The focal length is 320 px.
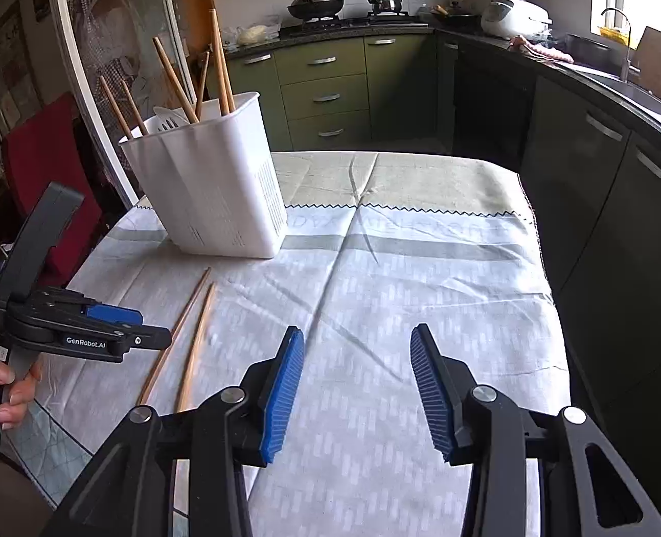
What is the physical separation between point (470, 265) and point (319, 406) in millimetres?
183

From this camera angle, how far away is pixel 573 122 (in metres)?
0.580

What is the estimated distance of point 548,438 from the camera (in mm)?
58

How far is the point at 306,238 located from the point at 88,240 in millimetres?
1169

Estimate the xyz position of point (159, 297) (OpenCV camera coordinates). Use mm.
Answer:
(-187, 33, 308)

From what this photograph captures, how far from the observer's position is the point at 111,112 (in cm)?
70.2

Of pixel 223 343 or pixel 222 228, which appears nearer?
pixel 223 343

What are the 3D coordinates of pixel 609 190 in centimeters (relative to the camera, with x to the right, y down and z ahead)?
(66.4, -18.4, 51.4)

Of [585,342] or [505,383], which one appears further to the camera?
[585,342]

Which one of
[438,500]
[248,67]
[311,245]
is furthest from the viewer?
[248,67]

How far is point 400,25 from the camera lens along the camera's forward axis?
124.4cm

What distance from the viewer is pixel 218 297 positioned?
0.972 feet

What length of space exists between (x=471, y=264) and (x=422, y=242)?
55mm

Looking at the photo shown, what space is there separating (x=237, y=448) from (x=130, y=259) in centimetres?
39.2

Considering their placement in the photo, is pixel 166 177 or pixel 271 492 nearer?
pixel 271 492

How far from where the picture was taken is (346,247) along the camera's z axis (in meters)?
0.314

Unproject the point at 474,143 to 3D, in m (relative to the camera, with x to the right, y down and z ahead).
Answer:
(0.639, -0.563, 1.231)

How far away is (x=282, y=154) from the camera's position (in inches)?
18.86

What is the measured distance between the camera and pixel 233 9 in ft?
4.738

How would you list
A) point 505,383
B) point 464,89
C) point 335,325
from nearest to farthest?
point 505,383
point 335,325
point 464,89

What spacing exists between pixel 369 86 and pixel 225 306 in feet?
5.246

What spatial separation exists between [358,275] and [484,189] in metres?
0.203

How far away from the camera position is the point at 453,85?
1272 millimetres
